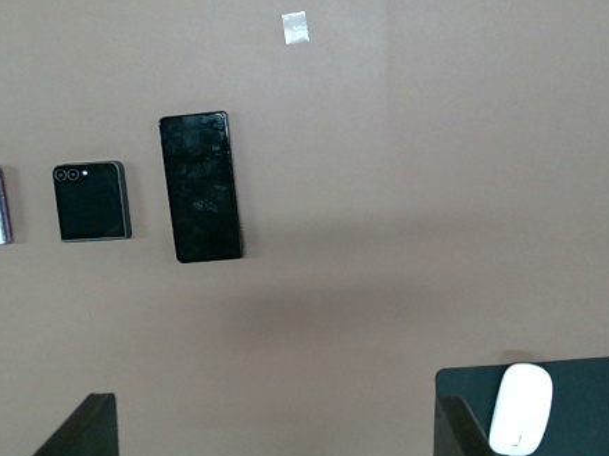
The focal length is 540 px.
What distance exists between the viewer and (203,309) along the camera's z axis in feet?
1.98

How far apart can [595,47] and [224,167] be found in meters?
0.40

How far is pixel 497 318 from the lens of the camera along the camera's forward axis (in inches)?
23.47

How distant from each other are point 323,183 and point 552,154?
242 mm

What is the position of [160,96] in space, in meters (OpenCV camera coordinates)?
(-0.151, -0.138, 0.557)

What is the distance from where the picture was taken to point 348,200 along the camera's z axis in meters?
0.57

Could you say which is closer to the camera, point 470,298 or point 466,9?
point 466,9

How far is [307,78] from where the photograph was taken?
1.797ft

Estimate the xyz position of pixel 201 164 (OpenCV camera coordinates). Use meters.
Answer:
(-0.107, -0.067, 0.561)

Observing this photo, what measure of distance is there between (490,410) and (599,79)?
381 millimetres

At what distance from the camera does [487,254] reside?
0.58 metres

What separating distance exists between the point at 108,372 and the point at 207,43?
38.4 cm

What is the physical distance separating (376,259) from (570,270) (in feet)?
0.70

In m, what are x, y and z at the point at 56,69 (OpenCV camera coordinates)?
(-0.259, -0.165, 0.554)

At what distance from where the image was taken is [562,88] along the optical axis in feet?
1.78

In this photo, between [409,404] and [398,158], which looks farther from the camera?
[409,404]

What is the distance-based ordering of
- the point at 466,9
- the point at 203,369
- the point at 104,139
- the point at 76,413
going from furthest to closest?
the point at 203,369 > the point at 104,139 > the point at 466,9 > the point at 76,413

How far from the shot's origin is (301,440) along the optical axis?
635mm

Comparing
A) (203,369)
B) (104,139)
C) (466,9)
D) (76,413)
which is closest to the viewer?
(76,413)

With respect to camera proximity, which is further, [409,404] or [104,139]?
[409,404]

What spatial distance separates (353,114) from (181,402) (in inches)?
14.99

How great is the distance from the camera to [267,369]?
0.62 meters

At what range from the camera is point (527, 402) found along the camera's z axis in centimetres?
60.4
